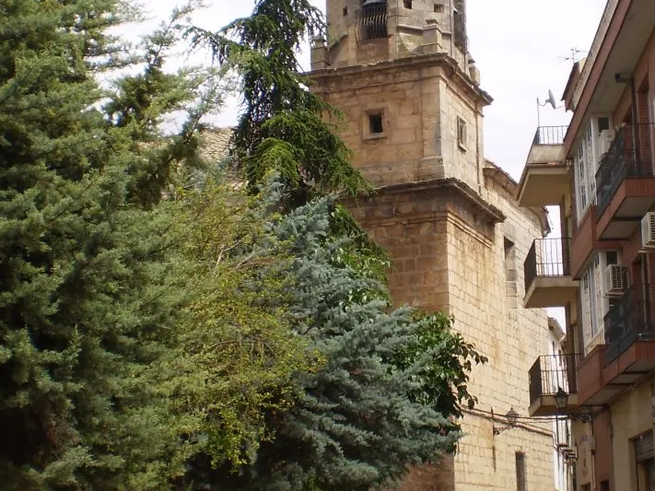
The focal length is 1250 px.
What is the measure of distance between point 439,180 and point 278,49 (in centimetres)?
1512

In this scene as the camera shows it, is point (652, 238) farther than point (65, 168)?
Yes

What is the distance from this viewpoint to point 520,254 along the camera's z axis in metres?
45.4

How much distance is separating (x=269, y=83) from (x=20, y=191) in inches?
622

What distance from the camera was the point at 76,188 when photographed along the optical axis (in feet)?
22.1

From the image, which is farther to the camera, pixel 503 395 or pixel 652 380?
pixel 503 395

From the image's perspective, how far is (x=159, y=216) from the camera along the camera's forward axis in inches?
289

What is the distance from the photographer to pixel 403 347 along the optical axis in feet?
58.7

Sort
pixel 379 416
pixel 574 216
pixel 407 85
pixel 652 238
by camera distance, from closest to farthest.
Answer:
pixel 379 416
pixel 652 238
pixel 574 216
pixel 407 85

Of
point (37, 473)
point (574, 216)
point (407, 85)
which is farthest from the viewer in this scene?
point (407, 85)

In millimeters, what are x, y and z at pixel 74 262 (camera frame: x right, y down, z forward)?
(-1322, 89, 6703)

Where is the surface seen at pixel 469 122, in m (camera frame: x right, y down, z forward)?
(4.60, -3.98, 40.32)

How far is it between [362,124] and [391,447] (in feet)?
73.7

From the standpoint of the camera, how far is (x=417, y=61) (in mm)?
37709

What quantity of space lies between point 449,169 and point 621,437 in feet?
46.0

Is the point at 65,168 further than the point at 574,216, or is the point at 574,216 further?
the point at 574,216

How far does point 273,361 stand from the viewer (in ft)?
48.7

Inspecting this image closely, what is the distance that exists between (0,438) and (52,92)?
1850 mm

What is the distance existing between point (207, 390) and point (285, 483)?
5.52m

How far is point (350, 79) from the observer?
39.0m

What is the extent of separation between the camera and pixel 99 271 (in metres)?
6.80

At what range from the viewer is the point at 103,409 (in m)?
6.85

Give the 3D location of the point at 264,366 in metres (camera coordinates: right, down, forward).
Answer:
(-0.73, 1.42, 14.76)
